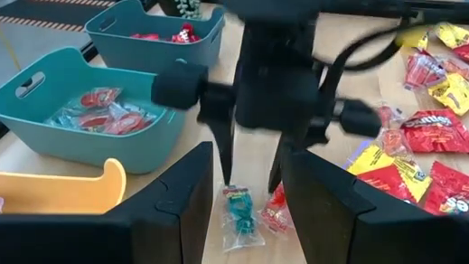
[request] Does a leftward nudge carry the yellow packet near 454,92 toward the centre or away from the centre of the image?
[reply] toward the centre
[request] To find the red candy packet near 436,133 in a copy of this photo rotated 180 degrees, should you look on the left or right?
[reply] left
